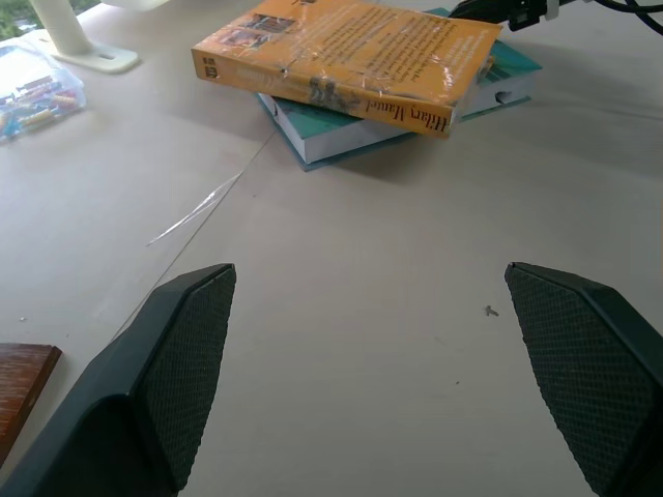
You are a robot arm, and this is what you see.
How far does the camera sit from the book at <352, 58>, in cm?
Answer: 32.3 centimetres
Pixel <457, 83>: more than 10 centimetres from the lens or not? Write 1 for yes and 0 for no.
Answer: 1
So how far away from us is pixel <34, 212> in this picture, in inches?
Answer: 11.6 inches
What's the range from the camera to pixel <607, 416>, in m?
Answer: 0.066 metres
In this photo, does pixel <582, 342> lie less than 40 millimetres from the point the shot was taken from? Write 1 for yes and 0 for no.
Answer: 0
